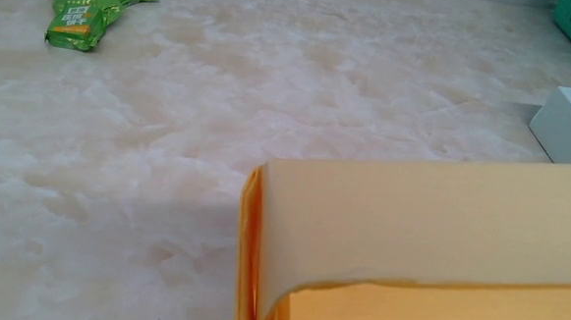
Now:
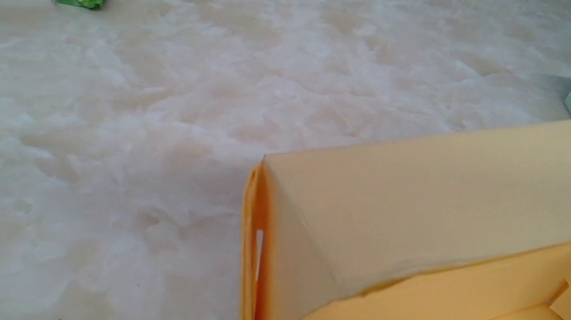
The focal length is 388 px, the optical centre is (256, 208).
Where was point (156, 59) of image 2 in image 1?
[153, 97]
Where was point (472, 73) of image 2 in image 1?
[446, 102]
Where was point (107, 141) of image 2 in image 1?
[113, 178]
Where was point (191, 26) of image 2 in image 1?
[183, 66]
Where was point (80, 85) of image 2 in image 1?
[80, 125]
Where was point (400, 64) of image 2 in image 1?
[381, 96]
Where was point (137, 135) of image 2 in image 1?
[142, 172]
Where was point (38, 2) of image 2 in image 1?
[31, 46]
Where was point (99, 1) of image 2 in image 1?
[94, 44]
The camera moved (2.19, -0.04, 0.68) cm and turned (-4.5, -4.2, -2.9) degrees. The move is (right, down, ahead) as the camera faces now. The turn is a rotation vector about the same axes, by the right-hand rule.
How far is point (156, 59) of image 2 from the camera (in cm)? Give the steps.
Same point in image 1: (153, 97)
Lens distortion: small
Without the rotation = (153, 97) rotated by (4.5, 4.2, 2.9) degrees = (187, 61)
Disparity in x = 187 - 156 = 31 px
Pixels from centre = 187 - 256 = -69 px
Depth = (focal length * move right - pixels from centre * move ahead) / disparity = (388 * 2.19 - (-69) * 0.68) / 31 = (849.72 - (-46.92)) / 31 = 896.64 / 31 = 28.9 cm
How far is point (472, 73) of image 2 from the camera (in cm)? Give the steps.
Same point in image 1: (446, 102)
Lens distortion: small
Without the rotation = (446, 102) rotated by (4.5, 4.2, 2.9) degrees = (494, 75)
Disparity in x = 494 - 472 = 22 px
Pixels from centre = 494 - 256 = 238 px
Depth = (focal length * move right - pixels from centre * move ahead) / disparity = (388 * 2.19 - 238 * 0.68) / 22 = (849.72 - 161.84) / 22 = 687.88 / 22 = 31.3 cm
